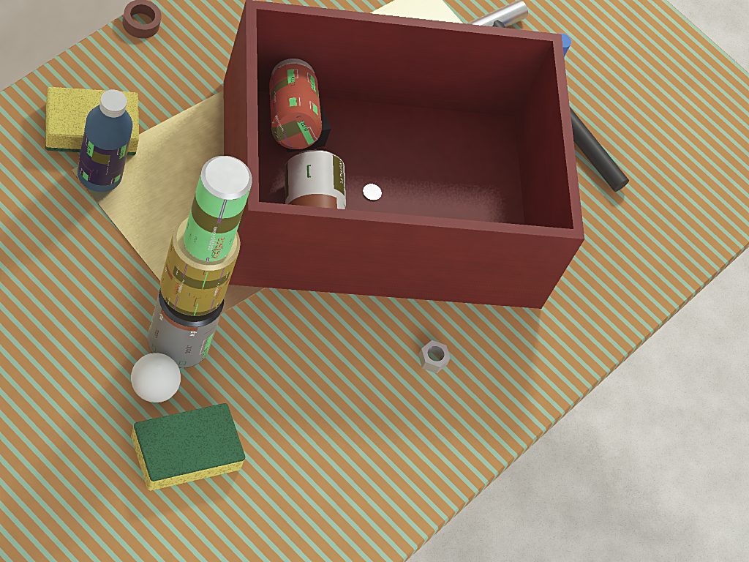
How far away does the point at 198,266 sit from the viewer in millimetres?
2041

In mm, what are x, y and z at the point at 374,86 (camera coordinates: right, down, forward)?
(0, -249, 2443)

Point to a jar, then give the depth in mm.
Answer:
(295, 105), 2273 mm

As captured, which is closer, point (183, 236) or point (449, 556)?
point (183, 236)

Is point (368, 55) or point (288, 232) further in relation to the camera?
point (368, 55)

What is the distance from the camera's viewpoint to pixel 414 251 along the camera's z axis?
7.355ft

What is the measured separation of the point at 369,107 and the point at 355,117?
0.084ft

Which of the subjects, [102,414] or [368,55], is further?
[368,55]

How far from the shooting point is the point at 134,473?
2145 millimetres

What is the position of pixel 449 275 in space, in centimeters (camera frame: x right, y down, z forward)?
(9.0, -0.7, 229.5)

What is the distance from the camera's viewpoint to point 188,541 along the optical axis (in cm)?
211.9

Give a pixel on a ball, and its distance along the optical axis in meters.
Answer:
(156, 377), 2.150 meters

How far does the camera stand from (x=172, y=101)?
94.87 inches

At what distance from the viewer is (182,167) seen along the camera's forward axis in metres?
2.36

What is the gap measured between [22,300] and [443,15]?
727 mm

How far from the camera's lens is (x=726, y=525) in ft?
10.16

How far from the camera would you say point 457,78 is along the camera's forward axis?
243.5 cm

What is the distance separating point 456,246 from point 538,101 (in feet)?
0.92

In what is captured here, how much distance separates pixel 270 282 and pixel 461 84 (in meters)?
0.38
